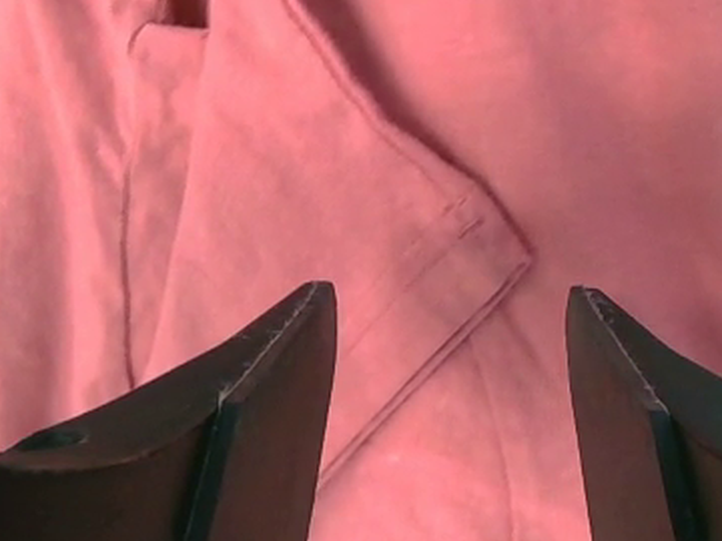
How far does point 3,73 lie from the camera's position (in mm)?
211

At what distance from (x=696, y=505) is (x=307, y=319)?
2.79 inches

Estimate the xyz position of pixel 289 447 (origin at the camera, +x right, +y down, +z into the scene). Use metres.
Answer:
(-0.010, 0.025, 0.116)

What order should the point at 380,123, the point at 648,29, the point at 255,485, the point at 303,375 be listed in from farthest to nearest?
the point at 380,123
the point at 648,29
the point at 303,375
the point at 255,485

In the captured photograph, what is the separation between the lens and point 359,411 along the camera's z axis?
0.207m

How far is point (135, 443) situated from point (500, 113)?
111 mm

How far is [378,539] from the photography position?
0.220m

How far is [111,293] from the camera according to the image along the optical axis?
0.724 ft

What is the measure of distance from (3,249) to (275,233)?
0.084 meters

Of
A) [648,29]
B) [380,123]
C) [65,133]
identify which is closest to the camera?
[648,29]

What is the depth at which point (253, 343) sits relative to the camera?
0.374 ft

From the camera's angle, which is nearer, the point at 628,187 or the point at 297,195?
the point at 628,187

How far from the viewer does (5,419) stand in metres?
0.241

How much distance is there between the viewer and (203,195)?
7.73 inches

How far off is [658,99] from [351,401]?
0.352 feet

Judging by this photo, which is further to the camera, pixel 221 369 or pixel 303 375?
pixel 303 375

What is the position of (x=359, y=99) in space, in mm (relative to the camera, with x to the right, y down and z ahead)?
(0, -38, 171)

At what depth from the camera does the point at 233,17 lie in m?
0.171

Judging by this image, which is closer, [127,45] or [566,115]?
[566,115]

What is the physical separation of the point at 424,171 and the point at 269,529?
91 mm

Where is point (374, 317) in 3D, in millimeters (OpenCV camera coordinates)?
(4, 11, 195)

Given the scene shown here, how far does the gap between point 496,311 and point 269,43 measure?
3.13 inches

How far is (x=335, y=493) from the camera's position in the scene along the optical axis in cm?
22.0
